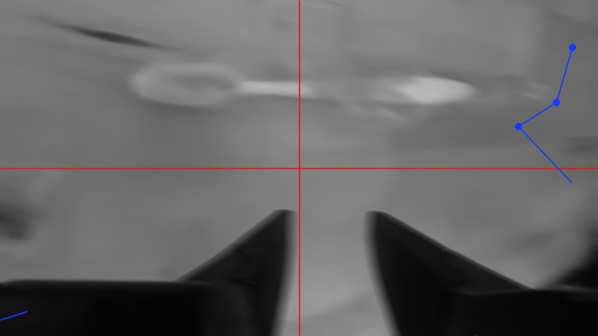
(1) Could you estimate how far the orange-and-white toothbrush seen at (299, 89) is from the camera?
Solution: 0.135m
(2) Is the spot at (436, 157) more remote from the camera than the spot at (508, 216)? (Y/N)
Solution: N
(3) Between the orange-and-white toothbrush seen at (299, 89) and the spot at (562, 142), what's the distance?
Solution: 0.301m
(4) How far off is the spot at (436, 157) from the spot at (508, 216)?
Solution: 0.142m
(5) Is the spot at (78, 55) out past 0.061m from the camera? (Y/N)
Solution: Y
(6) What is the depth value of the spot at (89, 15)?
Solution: 0.092m
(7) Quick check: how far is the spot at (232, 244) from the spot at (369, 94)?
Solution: 0.101m
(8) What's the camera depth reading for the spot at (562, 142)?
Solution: 0.293m
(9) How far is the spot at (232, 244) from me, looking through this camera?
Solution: 0.141m
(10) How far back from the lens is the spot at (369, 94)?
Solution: 0.156m
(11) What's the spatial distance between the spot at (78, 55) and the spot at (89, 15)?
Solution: 0.013m
